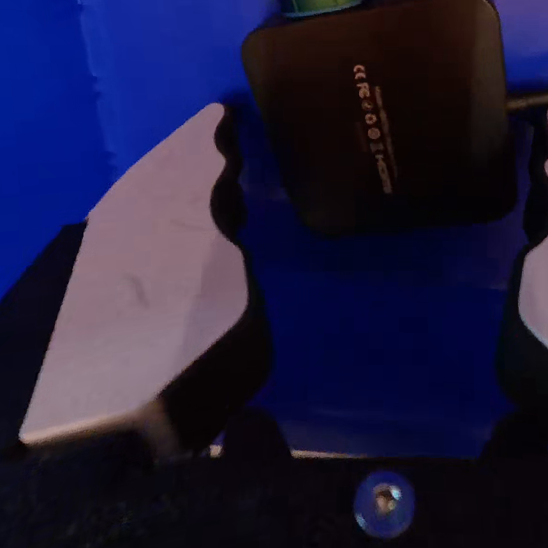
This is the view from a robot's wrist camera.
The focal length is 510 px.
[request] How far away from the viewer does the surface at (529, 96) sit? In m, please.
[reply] 0.113 m
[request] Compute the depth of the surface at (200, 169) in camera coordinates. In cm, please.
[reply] 10.3 cm
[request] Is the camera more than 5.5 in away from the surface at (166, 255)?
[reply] nope
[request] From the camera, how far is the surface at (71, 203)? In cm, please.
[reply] 14.8 cm
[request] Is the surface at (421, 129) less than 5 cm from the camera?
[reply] nope
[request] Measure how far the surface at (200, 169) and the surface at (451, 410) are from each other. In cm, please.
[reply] 9.1 cm
